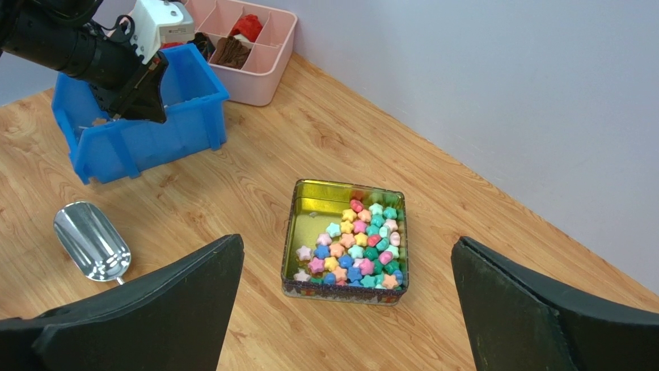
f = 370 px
Prompt: Is the target, the candies at (359, 246), left or right of where the fingers are?
Response: right

Prompt: What's the approach-axis offset to the candies at (359, 246) from the fingertips (millimetres)?
Response: about 222 mm

